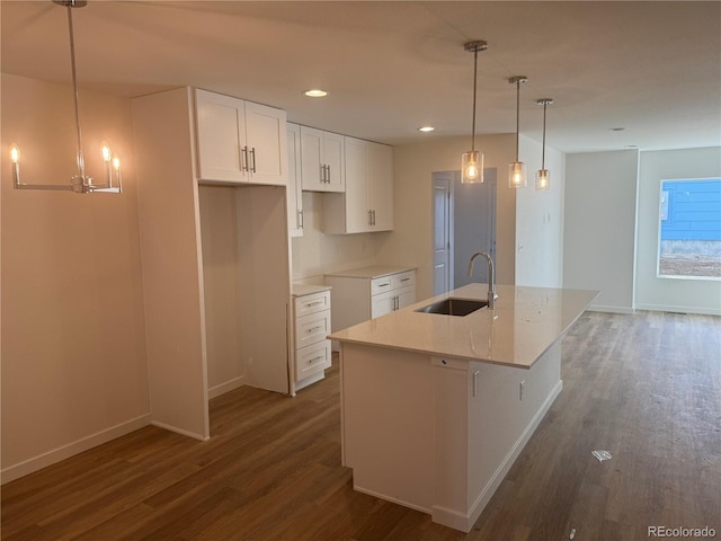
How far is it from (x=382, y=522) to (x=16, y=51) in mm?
3066

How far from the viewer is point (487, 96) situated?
366cm

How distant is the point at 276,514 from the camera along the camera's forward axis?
2.64m

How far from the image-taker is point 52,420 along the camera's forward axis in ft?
10.5

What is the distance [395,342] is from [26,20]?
7.38 ft

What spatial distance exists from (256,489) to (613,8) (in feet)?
9.94

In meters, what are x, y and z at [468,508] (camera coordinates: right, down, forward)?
(0.53, 1.18, 2.46)

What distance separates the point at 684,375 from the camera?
184 inches

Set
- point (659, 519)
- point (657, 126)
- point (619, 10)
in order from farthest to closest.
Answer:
point (657, 126) > point (659, 519) > point (619, 10)

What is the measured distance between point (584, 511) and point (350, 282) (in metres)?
3.23

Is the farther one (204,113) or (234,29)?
(204,113)

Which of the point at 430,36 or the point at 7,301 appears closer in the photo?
the point at 430,36

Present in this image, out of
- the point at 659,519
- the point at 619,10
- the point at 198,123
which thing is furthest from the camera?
the point at 198,123

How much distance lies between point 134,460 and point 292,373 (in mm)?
1424

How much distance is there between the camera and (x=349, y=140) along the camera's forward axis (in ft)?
17.6

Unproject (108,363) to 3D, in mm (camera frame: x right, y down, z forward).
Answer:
(-1794, 662, 3535)

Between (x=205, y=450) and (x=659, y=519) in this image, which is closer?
(x=659, y=519)

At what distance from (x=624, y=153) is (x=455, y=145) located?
3.19 m

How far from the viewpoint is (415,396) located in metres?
2.59

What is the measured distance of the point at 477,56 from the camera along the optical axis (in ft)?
9.02

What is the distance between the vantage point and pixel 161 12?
2.12 metres

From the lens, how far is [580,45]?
8.46 feet

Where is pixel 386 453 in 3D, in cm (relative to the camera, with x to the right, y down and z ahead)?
(15, 100, 272)
